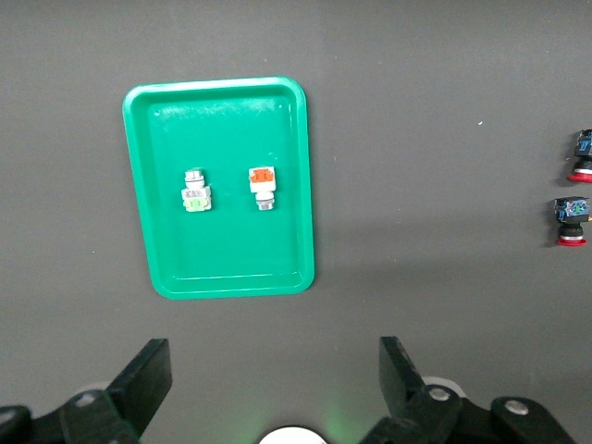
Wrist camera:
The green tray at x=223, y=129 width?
Best guess: 26.3 cm.
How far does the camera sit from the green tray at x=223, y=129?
That's 54.3 cm.
